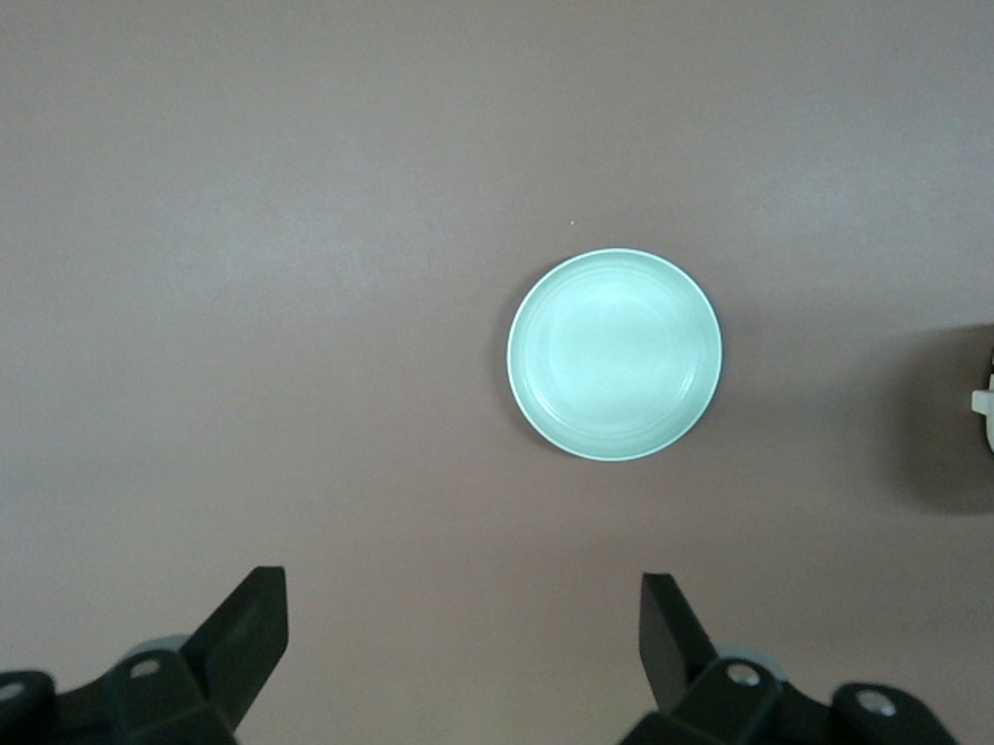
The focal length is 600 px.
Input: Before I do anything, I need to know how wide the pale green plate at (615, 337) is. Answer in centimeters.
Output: around 18.4 cm
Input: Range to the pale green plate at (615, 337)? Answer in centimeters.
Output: around 53.5 cm
